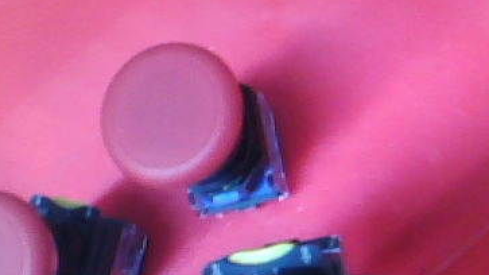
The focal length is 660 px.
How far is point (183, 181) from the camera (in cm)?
16.8
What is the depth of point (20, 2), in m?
0.279
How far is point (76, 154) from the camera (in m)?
0.259
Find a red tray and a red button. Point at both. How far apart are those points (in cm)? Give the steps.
Red tray: pixel (455, 20), depth ≈ 23.3 cm
Red button: pixel (174, 103), depth ≈ 17.0 cm
Offset in the image plane ≈ 9.7 cm
Depth offset = 23.3 - 17.0 = 6.3 cm
Distance = √(offset in the image plane² + depth offset²) = √(9.7² + 6.3²) = 11.6 cm
